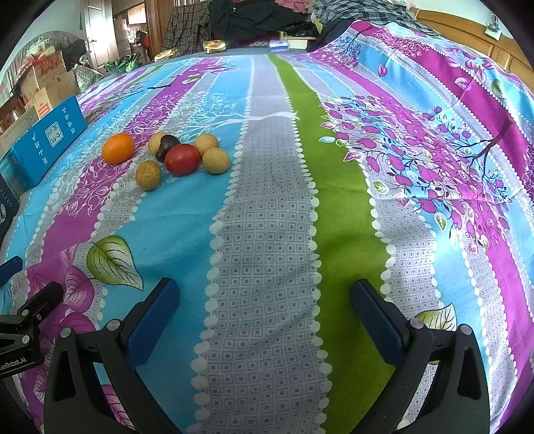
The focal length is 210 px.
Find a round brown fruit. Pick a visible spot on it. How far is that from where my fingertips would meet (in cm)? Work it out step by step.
Where the fingertips would meet: pixel (268, 278), depth ≈ 12.9 cm
Round brown fruit: pixel (216, 160), depth ≈ 15.3 cm
Forward = object depth − fingertip depth = 15.3 − 12.9 = 2.4 cm
Right of the fingertips ≈ -4.1 cm
Down from the fingertips ≈ -8.5 cm
Distance = √(forward² + right² + down²) = √(2.4² + (-4.1)² + (-8.5)²) = 9.7 cm
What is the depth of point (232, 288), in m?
0.101
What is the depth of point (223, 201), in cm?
13.8
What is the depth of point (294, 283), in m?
0.101
